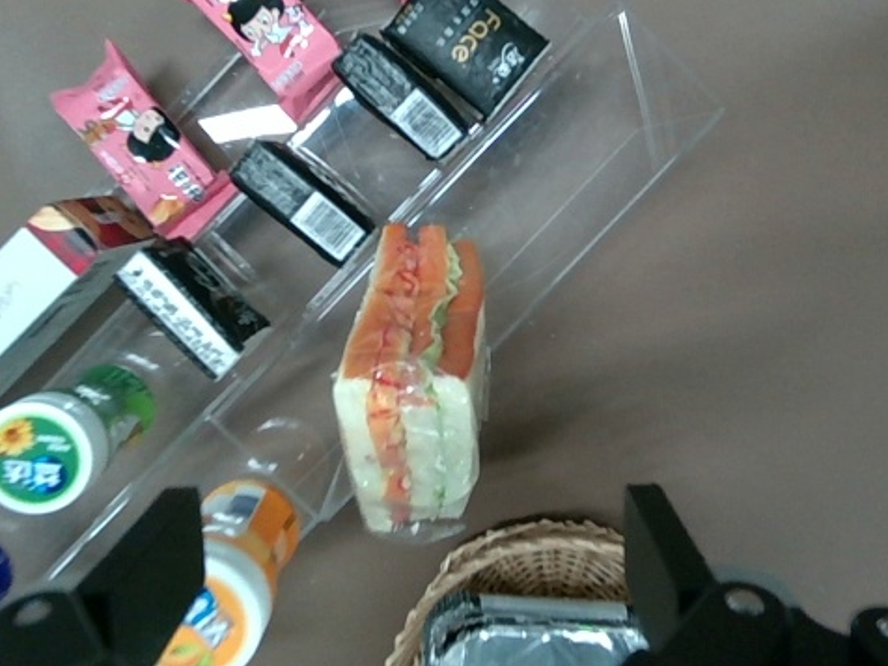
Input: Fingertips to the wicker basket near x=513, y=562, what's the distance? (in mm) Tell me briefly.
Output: About 348 millimetres from the wicker basket near x=513, y=562.
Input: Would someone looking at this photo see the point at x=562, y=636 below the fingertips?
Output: Yes.
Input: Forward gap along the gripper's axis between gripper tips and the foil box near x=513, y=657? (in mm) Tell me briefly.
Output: 248 millimetres or so.
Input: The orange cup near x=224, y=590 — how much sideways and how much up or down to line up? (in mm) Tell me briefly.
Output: Roughly 84 millimetres left and 95 millimetres down.
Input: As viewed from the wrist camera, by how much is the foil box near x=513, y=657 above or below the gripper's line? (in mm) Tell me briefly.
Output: 229 millimetres down in the tool frame.
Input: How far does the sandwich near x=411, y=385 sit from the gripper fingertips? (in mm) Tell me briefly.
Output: 97 millimetres.
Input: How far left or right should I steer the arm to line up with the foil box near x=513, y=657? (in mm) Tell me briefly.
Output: For the foil box near x=513, y=657: 38 millimetres right.
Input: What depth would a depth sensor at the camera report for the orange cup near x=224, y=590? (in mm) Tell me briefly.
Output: About 276 millimetres from the camera.
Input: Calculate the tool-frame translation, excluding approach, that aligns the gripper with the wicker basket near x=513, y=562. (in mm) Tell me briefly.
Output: You'd move 40 millimetres right and 191 millimetres down.
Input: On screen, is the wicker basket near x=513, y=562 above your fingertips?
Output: No.
